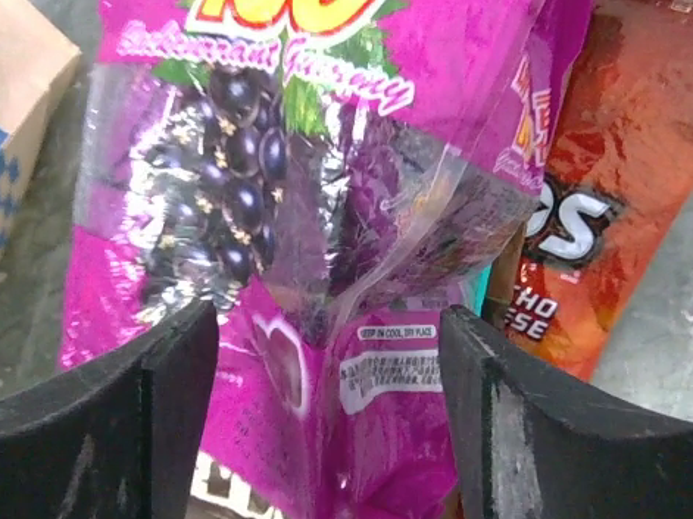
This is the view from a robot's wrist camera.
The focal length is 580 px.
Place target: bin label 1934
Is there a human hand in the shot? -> No, there's no human hand in view.
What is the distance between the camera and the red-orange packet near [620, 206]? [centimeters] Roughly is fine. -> Approximately 20 cm.
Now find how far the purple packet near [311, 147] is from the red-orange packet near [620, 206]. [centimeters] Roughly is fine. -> About 13 cm, straight-line.
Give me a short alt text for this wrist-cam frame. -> Black gripper fingers over a shiny purple snack packet, with a red-orange packet beside it on a grey surface.
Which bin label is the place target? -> Bin label 1934
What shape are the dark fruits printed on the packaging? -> They're round to slightly oval.
